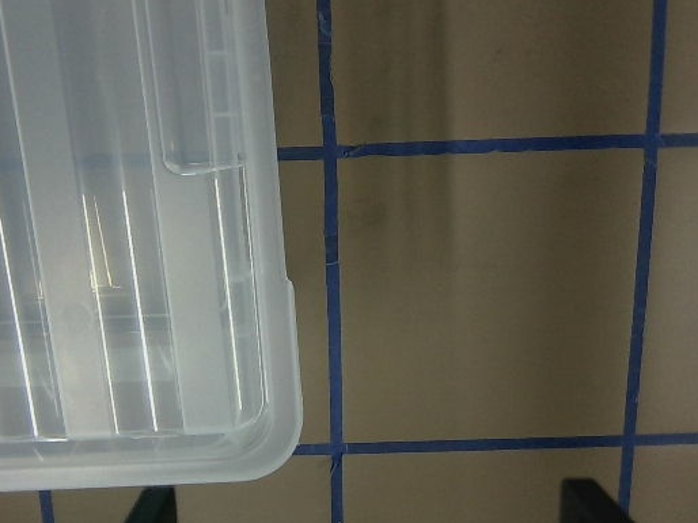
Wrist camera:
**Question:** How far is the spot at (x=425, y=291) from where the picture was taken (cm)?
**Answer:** Around 48.8 centimeters

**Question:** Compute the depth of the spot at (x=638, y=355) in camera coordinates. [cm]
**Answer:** Around 50.5 centimeters

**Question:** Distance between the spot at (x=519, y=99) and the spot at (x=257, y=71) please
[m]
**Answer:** Around 0.234 meters

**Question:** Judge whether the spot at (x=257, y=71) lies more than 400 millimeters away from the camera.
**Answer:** No

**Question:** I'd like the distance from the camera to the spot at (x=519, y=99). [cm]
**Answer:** Around 46.5 centimeters

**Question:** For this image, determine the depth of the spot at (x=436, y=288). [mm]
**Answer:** Around 488 millimeters

